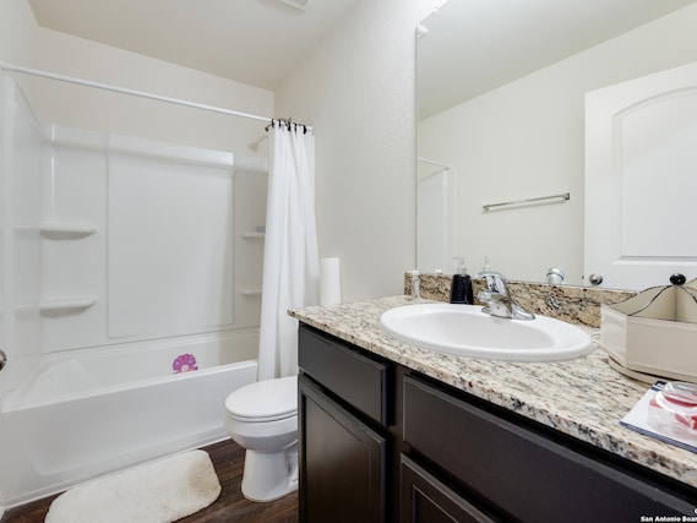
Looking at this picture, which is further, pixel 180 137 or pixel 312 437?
pixel 180 137

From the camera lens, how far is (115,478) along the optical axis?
1.49m

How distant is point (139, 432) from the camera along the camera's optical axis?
1590mm

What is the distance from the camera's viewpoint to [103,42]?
2139mm

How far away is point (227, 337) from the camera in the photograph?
251 cm

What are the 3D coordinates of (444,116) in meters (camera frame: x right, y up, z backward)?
(0.39, 0.59, -1.29)

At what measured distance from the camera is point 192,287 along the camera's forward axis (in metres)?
2.43

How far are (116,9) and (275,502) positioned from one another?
2706 mm

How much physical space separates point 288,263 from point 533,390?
1619 mm

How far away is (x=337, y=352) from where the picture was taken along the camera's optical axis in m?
0.87

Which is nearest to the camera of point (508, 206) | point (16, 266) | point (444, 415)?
point (444, 415)

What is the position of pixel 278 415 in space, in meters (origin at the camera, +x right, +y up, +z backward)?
(-0.29, -0.65, -1.33)

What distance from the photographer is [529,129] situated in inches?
40.2

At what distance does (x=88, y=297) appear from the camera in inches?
81.3

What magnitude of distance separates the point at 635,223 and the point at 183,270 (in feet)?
8.34

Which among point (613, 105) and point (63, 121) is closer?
point (613, 105)

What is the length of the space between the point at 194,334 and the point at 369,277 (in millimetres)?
1547

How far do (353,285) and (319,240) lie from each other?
47 centimetres

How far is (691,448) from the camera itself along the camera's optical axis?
0.34 meters

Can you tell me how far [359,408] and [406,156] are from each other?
43.5 inches

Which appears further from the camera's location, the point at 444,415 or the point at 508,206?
the point at 508,206

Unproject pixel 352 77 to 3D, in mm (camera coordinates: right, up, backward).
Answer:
(23, 1025, -1768)

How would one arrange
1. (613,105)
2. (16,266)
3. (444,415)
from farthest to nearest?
(16,266) → (613,105) → (444,415)
